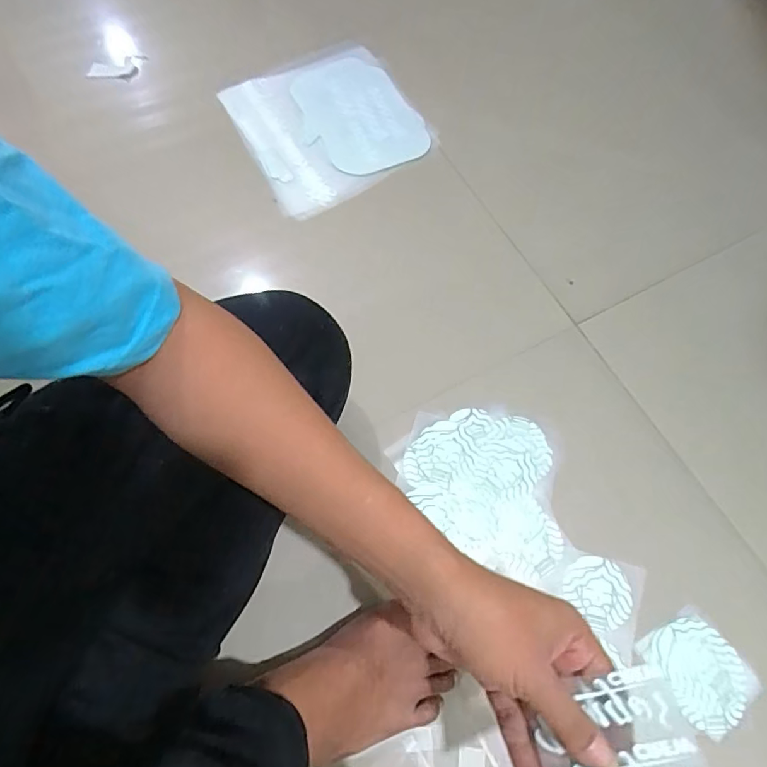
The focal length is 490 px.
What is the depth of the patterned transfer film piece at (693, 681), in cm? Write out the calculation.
Endpoints: (658, 627), (737, 726)
Real size ≈ 11.9 cm
Size in the image = √((737 − 658)² + (726 − 627)²) = 127 px
Depth = focal length × real size ÷ size in the image = 490 × 11.9 ÷ 127 = 45.9 cm
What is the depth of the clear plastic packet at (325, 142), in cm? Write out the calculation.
Endpoints: (256, 162), (393, 82)
Real size ≈ 23.6 cm
Size in the image = √((393 − 256)² + (162 − 82)²) = 159 px
Depth = focal length × real size ÷ size in the image = 490 × 23.6 ÷ 159 = 72.7 cm
